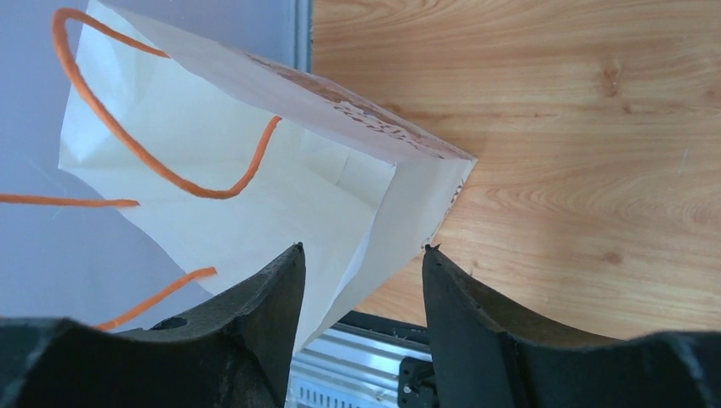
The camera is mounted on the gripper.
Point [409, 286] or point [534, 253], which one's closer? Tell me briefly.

Point [534, 253] is in front.

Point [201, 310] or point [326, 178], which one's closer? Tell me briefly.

Point [201, 310] is in front.

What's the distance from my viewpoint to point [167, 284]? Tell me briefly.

Estimated at 0.385 m.

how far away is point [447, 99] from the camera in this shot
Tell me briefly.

0.400 m from the camera.

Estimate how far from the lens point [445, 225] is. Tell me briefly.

Roughly 0.419 m from the viewpoint.

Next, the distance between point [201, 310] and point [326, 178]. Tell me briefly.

It's about 0.375 m.

